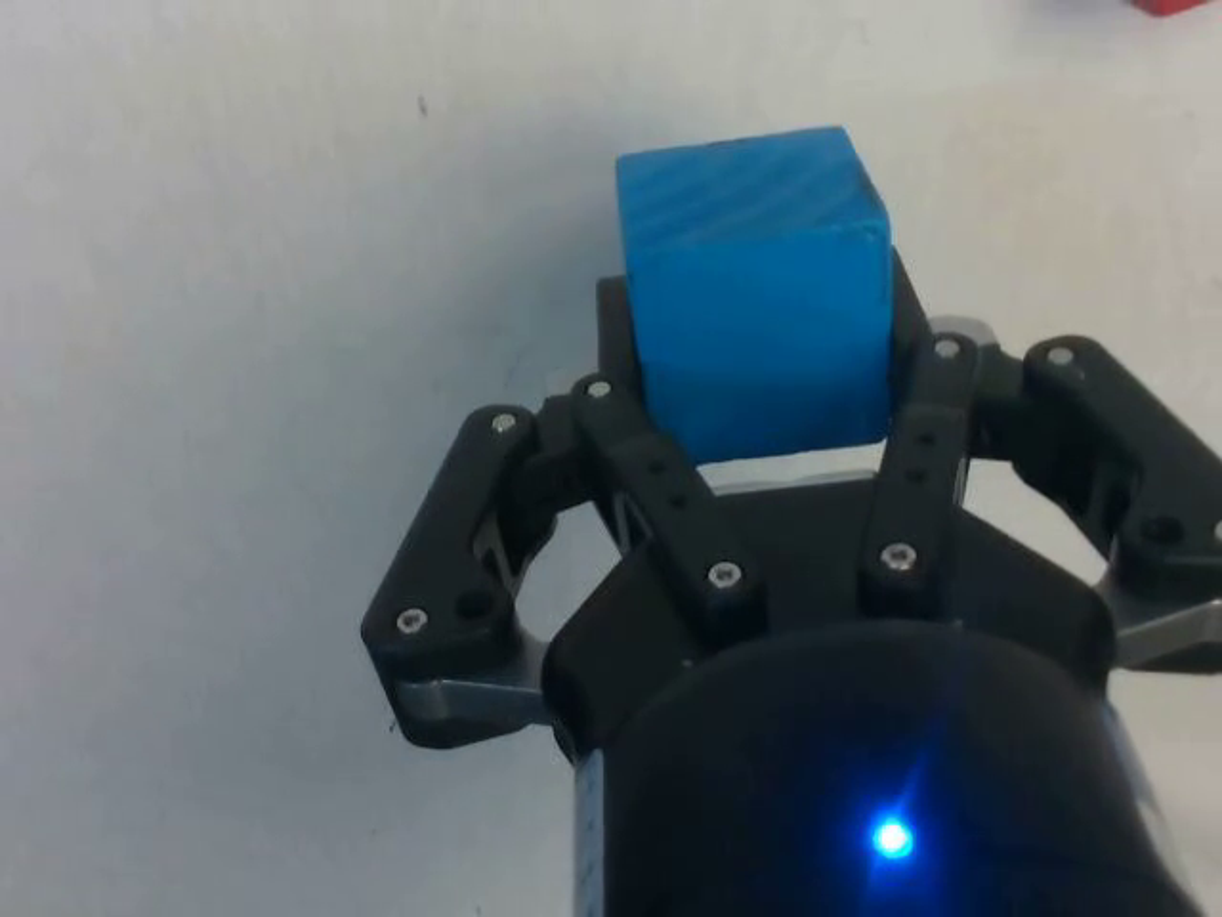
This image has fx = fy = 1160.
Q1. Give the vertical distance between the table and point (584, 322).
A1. 0.0 centimetres

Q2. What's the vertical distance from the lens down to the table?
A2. 33.8 centimetres

